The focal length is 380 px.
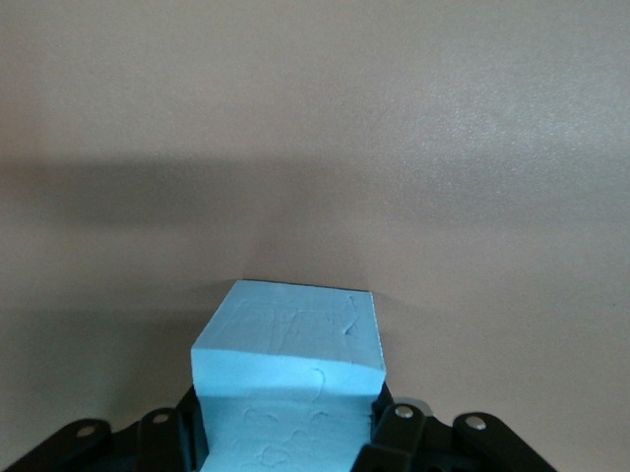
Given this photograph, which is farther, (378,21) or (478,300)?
(478,300)

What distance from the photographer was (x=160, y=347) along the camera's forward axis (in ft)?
0.582

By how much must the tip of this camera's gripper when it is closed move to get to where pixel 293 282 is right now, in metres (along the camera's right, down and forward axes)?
(0.000, -0.039, 0.009)

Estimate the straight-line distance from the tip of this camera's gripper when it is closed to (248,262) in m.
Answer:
0.053

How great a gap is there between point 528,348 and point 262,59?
0.174 m

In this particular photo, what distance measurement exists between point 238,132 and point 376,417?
12.1 centimetres

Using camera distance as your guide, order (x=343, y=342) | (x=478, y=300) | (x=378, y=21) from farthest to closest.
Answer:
1. (x=478, y=300)
2. (x=378, y=21)
3. (x=343, y=342)

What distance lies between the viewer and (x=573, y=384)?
0.178 metres

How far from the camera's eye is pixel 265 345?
0.119 meters

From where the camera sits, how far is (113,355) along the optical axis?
180 millimetres

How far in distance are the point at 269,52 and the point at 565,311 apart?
172 mm

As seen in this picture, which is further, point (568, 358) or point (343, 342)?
point (568, 358)

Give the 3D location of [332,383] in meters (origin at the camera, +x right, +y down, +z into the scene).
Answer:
(0.005, 0.045, 0.117)

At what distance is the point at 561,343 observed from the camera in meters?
0.174

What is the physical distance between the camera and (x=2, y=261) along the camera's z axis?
0.583ft

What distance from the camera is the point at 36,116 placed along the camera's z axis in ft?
0.538

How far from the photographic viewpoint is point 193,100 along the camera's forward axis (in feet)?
0.523

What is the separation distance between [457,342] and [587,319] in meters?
0.059

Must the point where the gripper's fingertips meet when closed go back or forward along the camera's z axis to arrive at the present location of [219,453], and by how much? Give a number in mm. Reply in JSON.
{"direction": "back", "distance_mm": 38}

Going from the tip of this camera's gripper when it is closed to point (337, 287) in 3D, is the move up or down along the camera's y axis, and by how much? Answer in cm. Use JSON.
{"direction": "up", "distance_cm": 3.7}

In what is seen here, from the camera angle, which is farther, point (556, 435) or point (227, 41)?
point (556, 435)

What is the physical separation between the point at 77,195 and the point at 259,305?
0.100 m

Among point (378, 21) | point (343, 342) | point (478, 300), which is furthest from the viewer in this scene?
point (478, 300)

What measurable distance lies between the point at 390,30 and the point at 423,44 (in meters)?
0.014

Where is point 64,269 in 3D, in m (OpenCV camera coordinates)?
(-0.118, 0.015, 0.176)

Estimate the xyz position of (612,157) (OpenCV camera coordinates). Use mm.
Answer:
(122, -33, 156)

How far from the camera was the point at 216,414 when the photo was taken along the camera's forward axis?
121 millimetres
